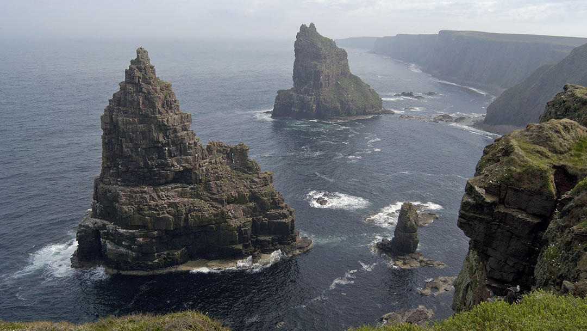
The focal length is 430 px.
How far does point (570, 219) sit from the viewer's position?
38594mm

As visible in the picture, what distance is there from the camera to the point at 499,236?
44.9m

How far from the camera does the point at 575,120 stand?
56188 mm

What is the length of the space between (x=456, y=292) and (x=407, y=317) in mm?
22889

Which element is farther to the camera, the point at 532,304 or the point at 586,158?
the point at 586,158

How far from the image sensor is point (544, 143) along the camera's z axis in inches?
1870

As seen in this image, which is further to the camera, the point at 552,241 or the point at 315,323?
the point at 315,323

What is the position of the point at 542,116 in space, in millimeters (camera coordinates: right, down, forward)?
(38578, -7547, 66562)

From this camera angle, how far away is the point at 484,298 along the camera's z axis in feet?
151

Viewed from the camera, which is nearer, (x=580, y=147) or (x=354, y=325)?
(x=580, y=147)

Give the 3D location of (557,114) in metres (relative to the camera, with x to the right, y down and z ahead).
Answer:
(37.40, -7.28, 60.81)

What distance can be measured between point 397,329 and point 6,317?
72.6 metres

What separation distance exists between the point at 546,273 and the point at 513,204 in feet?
24.4

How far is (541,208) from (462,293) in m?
17.6

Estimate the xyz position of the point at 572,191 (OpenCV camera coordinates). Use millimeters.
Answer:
(26396, 2498, 40656)

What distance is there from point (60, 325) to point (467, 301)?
4893 centimetres

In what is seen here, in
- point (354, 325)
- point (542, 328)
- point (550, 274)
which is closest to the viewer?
point (542, 328)

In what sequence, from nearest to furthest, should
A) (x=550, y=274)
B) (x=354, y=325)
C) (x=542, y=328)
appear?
(x=542, y=328) → (x=550, y=274) → (x=354, y=325)

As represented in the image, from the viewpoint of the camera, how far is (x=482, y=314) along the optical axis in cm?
3766

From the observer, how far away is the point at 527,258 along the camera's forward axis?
4431 cm

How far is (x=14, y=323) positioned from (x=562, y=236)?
58884 mm

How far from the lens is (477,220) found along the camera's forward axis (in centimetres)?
4541

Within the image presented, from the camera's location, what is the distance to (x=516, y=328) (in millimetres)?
34188
